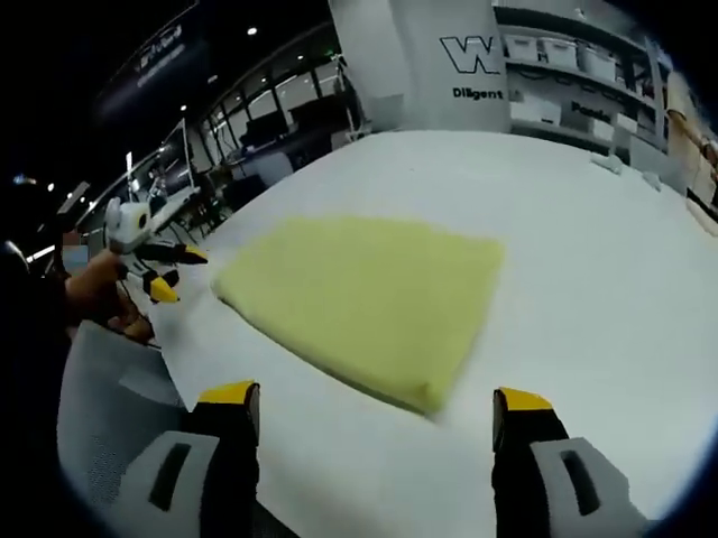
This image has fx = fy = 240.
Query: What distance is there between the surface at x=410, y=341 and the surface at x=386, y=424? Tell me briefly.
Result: I'd say 75 mm.
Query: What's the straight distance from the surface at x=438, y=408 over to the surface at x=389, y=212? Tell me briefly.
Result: Straight line: 303 mm.
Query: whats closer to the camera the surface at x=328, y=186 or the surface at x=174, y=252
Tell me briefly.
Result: The surface at x=174, y=252.
